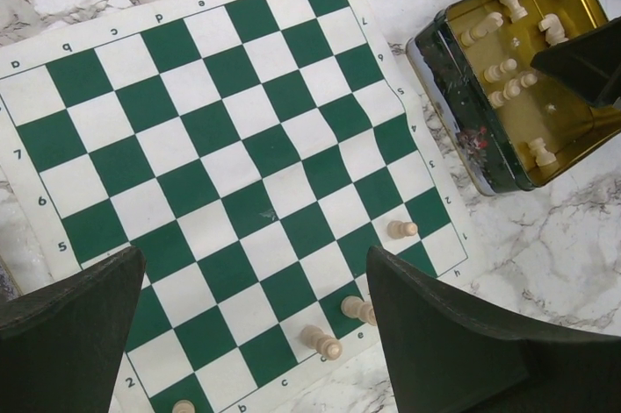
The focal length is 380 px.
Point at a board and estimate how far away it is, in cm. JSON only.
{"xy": [202, 125], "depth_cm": 30.4}
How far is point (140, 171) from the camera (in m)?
0.29
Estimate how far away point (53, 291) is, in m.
0.10
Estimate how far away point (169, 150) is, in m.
0.30
